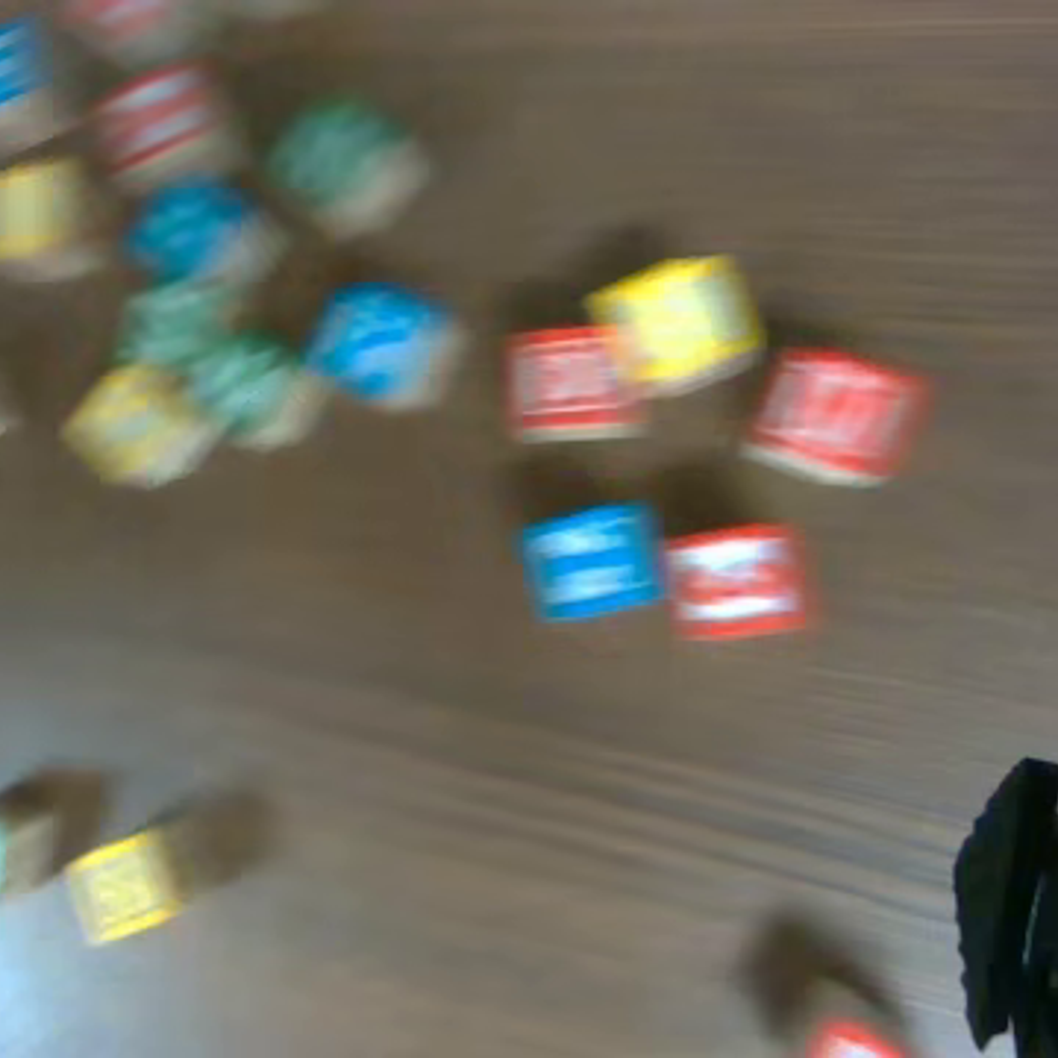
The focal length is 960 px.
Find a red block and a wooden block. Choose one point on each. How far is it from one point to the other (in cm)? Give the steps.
Red block: at (577, 401), depth: about 29.6 cm
Wooden block: at (674, 310), depth: about 28.8 cm
Offset in the image plane: about 3.9 cm
Depth offset = 29.6 - 28.8 = 0.8 cm
Total distance = sqrt(offset in the image plane^2 + depth offset^2) = sqrt(3.9^2 + 0.8^2) = 4.0 cm
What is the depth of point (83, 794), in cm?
36.9
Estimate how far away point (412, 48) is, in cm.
35.1
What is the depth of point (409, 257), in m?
0.346
